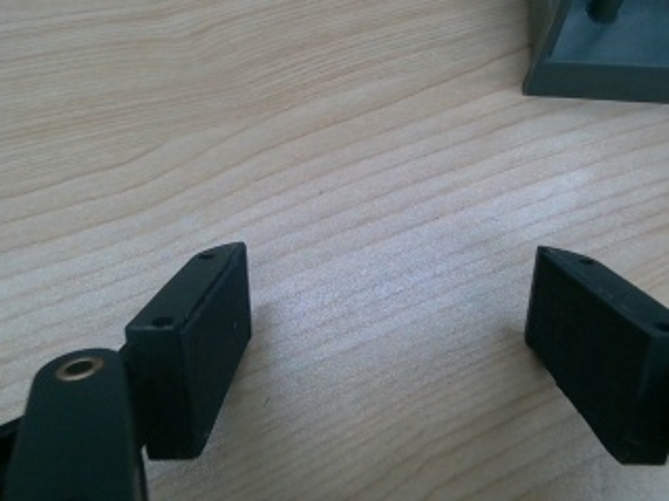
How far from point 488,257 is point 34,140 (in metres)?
0.137

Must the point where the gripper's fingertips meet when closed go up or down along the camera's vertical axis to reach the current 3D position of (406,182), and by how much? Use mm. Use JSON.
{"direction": "up", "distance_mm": 26}

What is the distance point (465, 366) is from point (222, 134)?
0.096 meters

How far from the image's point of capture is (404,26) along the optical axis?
0.163 metres

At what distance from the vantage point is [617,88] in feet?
0.458

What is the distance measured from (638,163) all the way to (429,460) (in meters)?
0.106

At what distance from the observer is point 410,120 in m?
0.141

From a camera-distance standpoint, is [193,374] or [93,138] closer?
[193,374]

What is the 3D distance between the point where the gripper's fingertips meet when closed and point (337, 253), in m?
0.015

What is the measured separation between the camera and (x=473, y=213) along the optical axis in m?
0.125

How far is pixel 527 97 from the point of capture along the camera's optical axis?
0.477 feet

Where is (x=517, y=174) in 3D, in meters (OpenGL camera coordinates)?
(0.053, 0.022, -0.131)

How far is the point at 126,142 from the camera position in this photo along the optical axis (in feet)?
0.451

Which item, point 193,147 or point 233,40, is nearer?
point 193,147

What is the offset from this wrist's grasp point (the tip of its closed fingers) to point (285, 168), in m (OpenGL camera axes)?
(-0.028, 0.031, -0.021)

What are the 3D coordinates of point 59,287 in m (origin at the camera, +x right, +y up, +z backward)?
(-0.069, -0.009, -0.115)

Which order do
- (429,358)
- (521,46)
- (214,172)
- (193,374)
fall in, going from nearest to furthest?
(193,374) → (429,358) → (214,172) → (521,46)

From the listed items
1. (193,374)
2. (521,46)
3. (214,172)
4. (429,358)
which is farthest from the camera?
(521,46)

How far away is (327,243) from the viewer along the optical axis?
0.121 metres

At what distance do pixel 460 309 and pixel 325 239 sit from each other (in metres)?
0.039

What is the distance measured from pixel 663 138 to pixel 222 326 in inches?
5.59

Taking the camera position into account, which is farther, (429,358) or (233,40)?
(233,40)

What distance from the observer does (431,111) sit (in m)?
0.143

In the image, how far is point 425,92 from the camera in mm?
147

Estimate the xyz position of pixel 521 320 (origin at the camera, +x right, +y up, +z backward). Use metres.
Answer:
(0.046, -0.017, -0.110)

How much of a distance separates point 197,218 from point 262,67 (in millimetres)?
62

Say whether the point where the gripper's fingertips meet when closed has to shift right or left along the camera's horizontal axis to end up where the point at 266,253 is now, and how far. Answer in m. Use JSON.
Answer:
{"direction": "left", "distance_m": 0.031}
